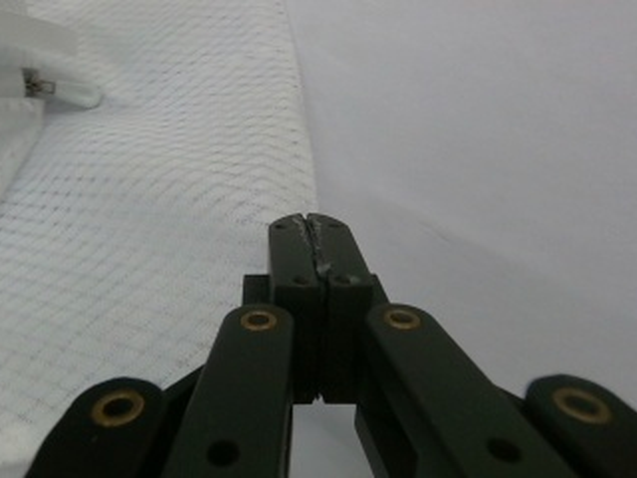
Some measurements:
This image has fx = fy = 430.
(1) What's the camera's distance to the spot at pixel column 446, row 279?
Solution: 14.2 cm
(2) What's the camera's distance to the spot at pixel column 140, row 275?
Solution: 16.1 cm
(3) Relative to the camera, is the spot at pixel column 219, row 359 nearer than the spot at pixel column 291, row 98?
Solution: Yes
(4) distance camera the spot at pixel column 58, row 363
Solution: 14.9 cm
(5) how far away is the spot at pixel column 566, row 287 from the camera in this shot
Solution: 13.6 cm
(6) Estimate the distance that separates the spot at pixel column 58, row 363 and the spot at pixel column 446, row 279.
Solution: 13.9 cm
